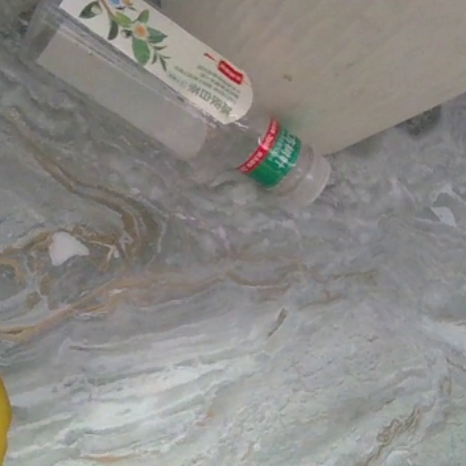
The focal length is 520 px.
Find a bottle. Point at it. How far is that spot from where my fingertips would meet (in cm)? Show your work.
Where the fingertips would meet: pixel (247, 401), depth ≈ 9.3 cm
Bottle: pixel (97, 37), depth ≈ 27.3 cm
Ahead = object depth - fingertip depth = 27.3 - 9.3 = 18.0 cm
Right of the fingertips ≈ -7.7 cm
Down from the fingertips ≈ -12.4 cm
Straight-line distance = √(ahead² + right² + down²) = √(18.0² + (-7.7)² + (-12.4)²) = 23.2 cm
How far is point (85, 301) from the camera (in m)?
0.284
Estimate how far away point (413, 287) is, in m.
0.441
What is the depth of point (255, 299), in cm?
34.7
